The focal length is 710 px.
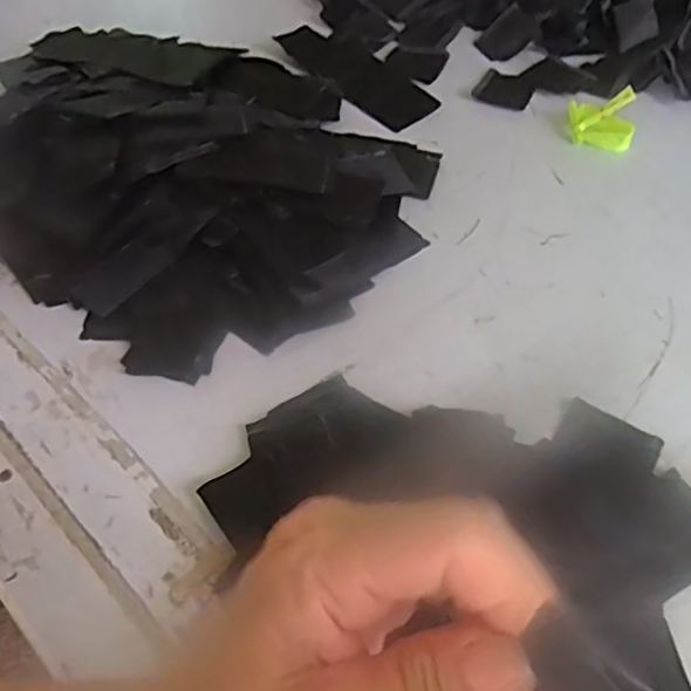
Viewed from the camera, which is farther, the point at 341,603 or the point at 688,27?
the point at 688,27

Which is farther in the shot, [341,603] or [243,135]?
[243,135]

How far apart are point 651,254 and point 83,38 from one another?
21.40 inches

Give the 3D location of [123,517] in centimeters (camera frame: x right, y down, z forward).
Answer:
(-12.6, 9.7, 40.1)

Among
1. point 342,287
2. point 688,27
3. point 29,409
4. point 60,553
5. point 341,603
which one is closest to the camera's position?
point 341,603

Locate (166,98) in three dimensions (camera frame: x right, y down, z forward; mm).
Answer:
(-145, -200, 573)

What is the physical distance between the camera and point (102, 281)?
49.4 centimetres

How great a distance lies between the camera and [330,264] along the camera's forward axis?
50.0 centimetres

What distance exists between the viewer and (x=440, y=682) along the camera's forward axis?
0.515ft

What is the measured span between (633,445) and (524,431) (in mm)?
64

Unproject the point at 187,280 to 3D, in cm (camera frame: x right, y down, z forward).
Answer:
(-11.1, -4.6, 49.7)

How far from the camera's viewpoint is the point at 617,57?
2.137 feet

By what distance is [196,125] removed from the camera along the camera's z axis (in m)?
0.549

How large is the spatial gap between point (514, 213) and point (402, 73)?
0.224 metres

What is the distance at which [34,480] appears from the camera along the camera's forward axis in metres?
0.416

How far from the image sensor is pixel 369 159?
22.40 inches

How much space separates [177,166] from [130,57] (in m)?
0.182

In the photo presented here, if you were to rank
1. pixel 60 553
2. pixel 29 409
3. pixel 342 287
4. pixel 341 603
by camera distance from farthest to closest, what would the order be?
pixel 342 287, pixel 29 409, pixel 60 553, pixel 341 603

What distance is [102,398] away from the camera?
1.479 feet

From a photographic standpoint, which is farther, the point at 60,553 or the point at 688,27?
the point at 688,27

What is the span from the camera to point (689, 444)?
42.3 centimetres

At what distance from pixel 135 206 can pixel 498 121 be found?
0.321 metres

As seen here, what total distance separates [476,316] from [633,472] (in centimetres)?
14.5
